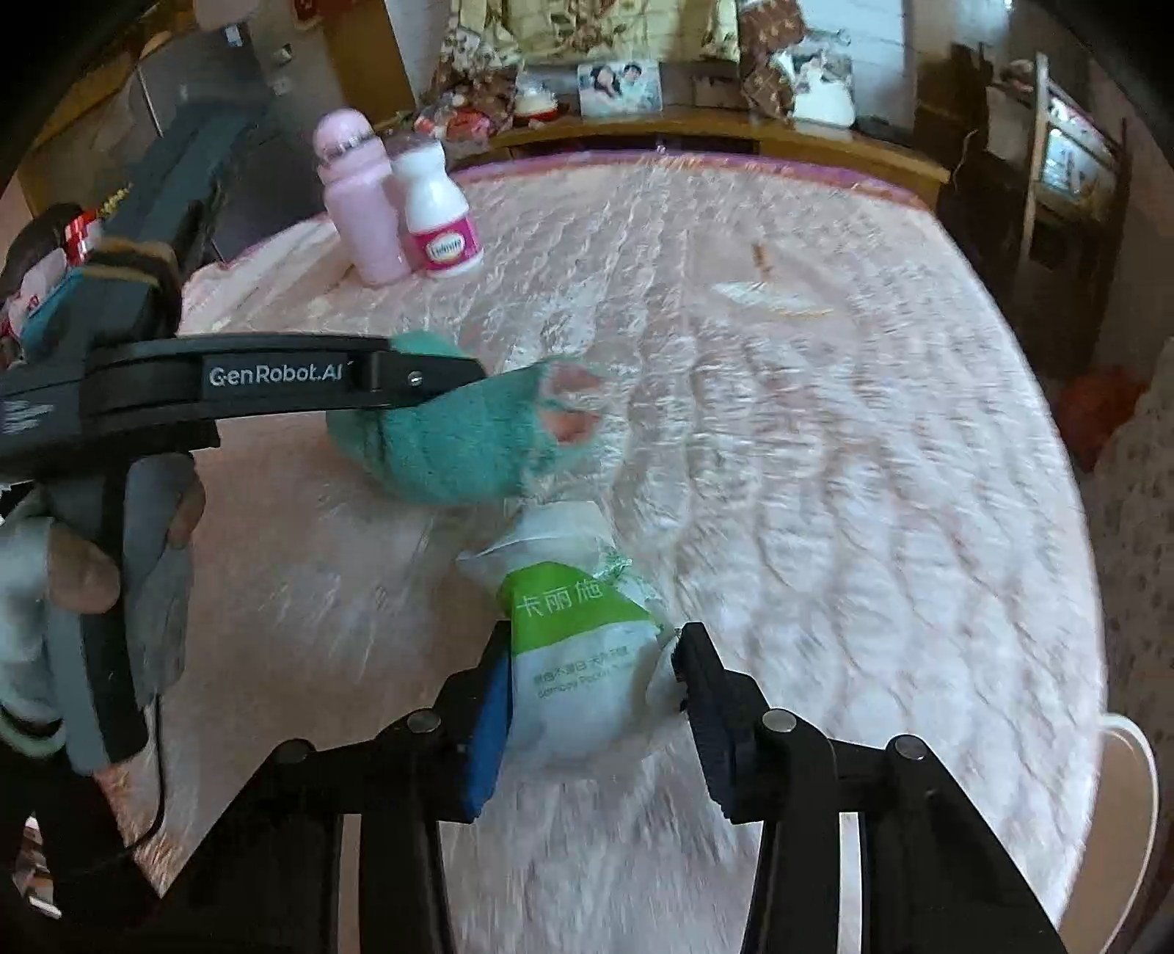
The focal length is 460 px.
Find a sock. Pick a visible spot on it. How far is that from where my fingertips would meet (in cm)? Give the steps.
Where the fingertips would meet: pixel (594, 646), depth ≈ 12.9 cm
Sock: pixel (456, 448), depth ≈ 13.4 cm
Forward = object depth − fingertip depth = 13.4 − 12.9 = 0.5 cm
Right of the fingertips ≈ -4.2 cm
Down from the fingertips ≈ -5.9 cm
Distance = √(forward² + right² + down²) = √(0.5² + (-4.2)² + (-5.9)²) = 7.3 cm
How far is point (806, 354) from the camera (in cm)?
19.9
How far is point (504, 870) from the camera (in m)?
0.105
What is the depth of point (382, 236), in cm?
28.5
